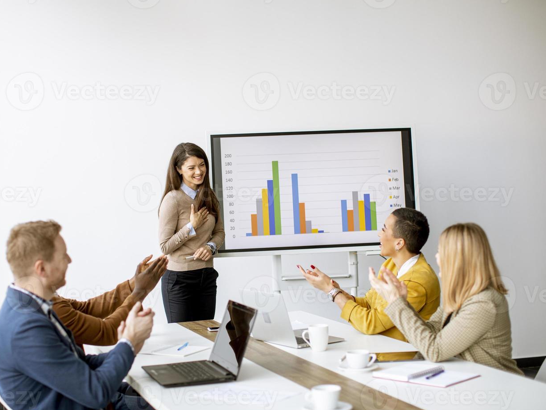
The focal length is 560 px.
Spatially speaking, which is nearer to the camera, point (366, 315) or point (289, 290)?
point (366, 315)

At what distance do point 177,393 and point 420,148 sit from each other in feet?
10.4

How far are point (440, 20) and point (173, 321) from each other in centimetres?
303

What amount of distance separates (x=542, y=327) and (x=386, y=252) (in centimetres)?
260

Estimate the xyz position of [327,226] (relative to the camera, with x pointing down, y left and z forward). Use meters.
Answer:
(0.14, -0.35, 3.67)

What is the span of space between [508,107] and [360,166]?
1.59m

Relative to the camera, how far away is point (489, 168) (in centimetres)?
443

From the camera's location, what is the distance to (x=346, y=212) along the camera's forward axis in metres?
3.68

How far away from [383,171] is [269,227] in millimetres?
839

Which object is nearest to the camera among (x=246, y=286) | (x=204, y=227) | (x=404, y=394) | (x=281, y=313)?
(x=404, y=394)

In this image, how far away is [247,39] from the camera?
13.5 feet

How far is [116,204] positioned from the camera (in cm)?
391

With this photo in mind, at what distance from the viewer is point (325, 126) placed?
13.7 feet

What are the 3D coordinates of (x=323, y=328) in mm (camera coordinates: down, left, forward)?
(451, -183, 2053)

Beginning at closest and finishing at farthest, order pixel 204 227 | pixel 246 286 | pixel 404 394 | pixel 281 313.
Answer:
pixel 404 394 → pixel 281 313 → pixel 204 227 → pixel 246 286

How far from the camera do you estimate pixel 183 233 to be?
10.8ft

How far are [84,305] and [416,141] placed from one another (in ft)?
9.11

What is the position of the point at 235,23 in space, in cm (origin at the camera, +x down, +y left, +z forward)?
(-132, 27, 408)

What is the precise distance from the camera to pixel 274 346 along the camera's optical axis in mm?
2164

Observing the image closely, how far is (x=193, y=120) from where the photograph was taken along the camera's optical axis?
402cm

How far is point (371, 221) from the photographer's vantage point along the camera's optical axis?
12.2 feet

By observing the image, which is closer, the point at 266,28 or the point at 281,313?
the point at 281,313

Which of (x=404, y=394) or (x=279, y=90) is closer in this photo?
(x=404, y=394)
